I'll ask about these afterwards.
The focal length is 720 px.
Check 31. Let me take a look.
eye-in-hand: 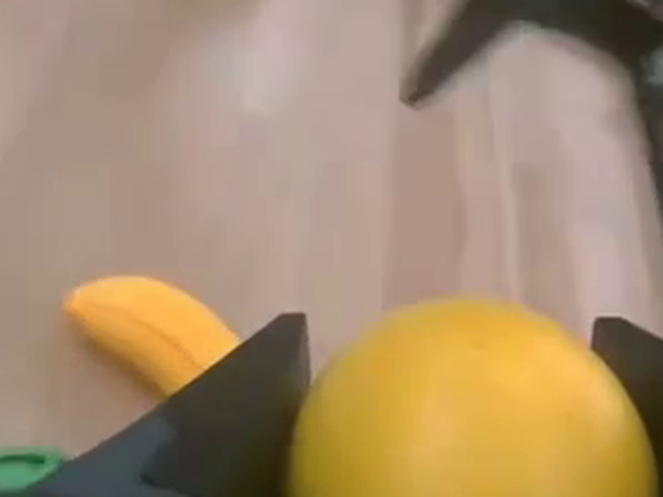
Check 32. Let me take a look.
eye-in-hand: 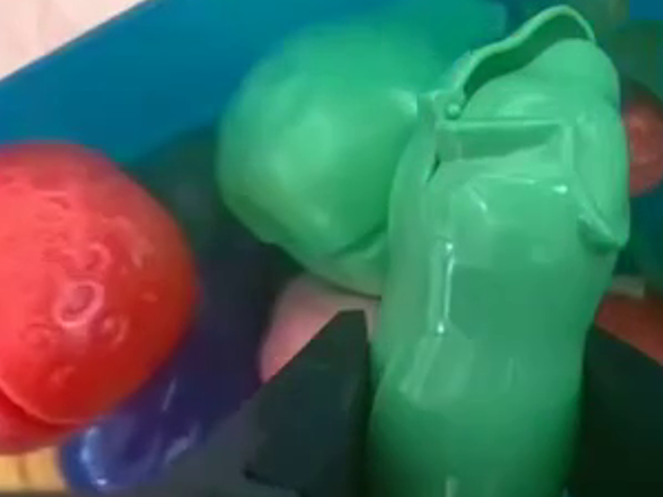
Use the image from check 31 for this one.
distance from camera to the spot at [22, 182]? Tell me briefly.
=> Somewhere near 32.1 cm.
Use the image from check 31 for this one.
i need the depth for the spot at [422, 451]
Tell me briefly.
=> It's roughly 7.5 cm from the lens.
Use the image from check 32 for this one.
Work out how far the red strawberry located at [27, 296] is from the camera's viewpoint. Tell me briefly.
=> The camera is 9.3 cm from the red strawberry located at [27, 296].
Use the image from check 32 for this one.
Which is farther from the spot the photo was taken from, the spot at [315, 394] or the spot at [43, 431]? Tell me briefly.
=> The spot at [43, 431], I'd say.
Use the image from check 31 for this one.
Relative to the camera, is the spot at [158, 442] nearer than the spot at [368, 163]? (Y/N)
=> Y
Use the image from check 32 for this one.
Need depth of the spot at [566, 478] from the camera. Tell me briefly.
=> 8.5 cm, roughly.
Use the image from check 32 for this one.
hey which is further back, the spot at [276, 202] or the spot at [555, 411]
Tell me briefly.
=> The farther one is the spot at [276, 202].
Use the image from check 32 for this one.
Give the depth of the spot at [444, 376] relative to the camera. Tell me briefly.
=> Maybe 7.5 cm.
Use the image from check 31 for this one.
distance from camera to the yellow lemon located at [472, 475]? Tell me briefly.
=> It's about 7.3 cm away.
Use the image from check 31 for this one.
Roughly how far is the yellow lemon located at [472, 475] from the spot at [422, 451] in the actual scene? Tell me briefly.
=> The distance is about 0.6 cm.
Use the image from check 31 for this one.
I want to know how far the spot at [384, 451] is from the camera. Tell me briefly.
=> Its depth is about 7.7 cm.
